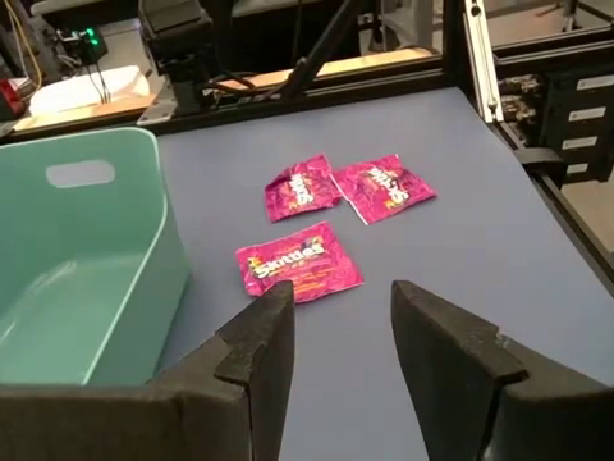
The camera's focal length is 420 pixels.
Q1. Which sits further from the lens, pixel <605, 226> or pixel <491, 405>? Answer in a sentence.
A1. Of the two, pixel <491, 405> and pixel <605, 226>, the farther is pixel <605, 226>.

Q2. Range to pixel <201, 192>? Answer in a sentence.
A2. The estimated depth of pixel <201, 192> from the camera is 45.1 centimeters.

Q3. Give the depth of pixel <372, 320> relative to the camera. Tell me briefly.
A3. Pixel <372, 320> appears at a camera distance of 28.3 centimeters.

Q4. how far away is pixel <244, 55> from the camera in this shot
Answer in a sentence.
A4. From where the picture was taken, pixel <244, 55> is about 90.6 centimeters away.

Q5. Give the depth of pixel <329, 192> relative to the camera. Answer in a sentence.
A5. The distance from the camera to pixel <329, 192> comes out to 39.9 centimeters.

Q6. Can you tell how far pixel <369, 345> is from the camera? Tell me briefly.
A6. In camera coordinates, pixel <369, 345> has a depth of 26.8 centimeters.

